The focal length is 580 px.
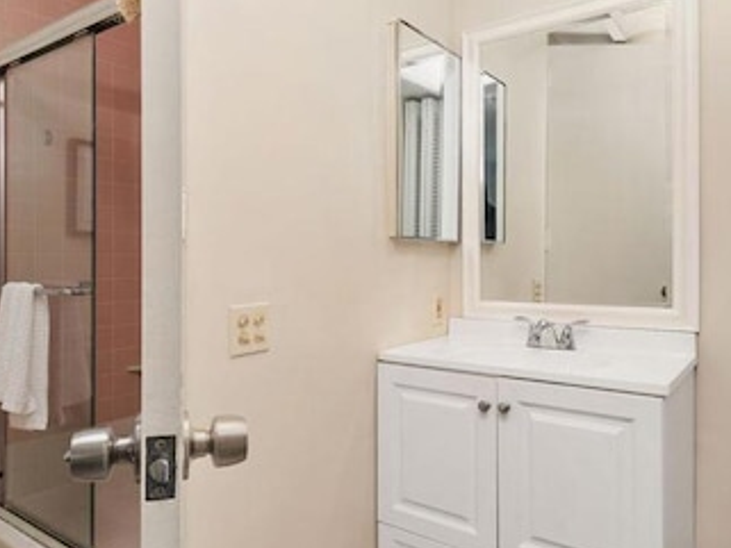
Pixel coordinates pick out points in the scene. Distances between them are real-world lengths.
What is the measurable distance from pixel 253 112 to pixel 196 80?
0.17m

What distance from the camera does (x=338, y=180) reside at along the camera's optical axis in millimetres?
1658

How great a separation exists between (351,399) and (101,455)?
1.21 meters

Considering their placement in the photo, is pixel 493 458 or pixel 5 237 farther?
pixel 493 458

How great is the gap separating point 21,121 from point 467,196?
1.44 m

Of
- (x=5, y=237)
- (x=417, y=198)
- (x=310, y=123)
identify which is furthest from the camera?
(x=417, y=198)

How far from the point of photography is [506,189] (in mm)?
2099

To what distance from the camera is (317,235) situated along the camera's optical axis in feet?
5.21

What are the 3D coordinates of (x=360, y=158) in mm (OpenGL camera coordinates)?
(-15, 358, -1745)

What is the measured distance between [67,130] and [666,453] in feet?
6.46

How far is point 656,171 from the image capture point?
1802 mm

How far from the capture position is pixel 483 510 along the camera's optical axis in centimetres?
162

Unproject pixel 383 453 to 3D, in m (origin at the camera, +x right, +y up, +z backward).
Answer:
(0.05, -0.55, -1.81)

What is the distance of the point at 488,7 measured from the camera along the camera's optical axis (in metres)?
2.07

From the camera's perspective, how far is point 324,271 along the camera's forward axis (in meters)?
1.62

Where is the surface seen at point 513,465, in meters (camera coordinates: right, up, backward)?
(0.39, -0.50, -1.57)

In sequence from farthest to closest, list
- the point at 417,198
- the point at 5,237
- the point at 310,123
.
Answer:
the point at 417,198, the point at 310,123, the point at 5,237

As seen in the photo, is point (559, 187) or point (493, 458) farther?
point (559, 187)

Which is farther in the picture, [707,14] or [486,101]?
[486,101]

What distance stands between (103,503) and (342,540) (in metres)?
0.74

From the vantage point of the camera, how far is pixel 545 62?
1.98m

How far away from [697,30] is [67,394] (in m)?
2.24

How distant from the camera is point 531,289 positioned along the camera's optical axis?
204 cm
